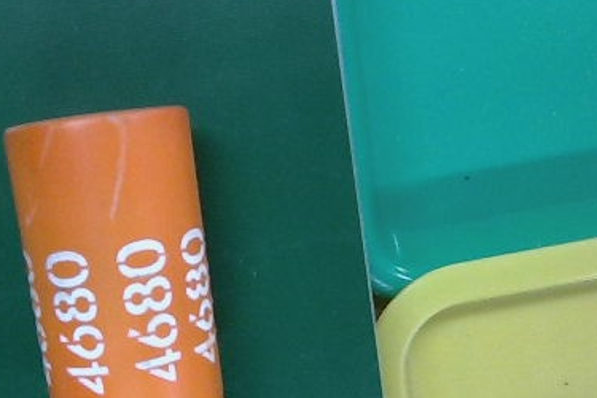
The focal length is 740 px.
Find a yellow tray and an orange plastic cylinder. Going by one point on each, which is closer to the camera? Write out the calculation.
Yellow tray: pixel (538, 368), depth ≈ 29.6 cm
Orange plastic cylinder: pixel (107, 180), depth ≈ 16.5 cm
Depths: 16.5 < 29.6
Answer: orange plastic cylinder
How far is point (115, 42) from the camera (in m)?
0.197
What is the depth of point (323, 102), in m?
0.203
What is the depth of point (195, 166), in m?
0.189
